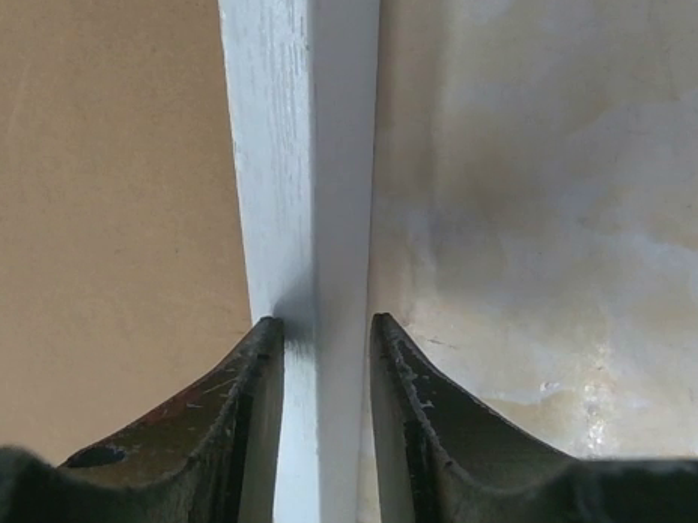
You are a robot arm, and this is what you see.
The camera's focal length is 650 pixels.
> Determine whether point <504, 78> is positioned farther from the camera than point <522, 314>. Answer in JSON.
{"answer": false}
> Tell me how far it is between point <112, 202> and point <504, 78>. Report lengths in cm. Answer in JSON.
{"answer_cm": 12.5}
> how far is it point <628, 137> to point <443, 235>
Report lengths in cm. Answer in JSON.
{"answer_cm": 4.5}
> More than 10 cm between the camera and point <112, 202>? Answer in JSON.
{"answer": true}
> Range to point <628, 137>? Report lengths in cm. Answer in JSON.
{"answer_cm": 11.2}
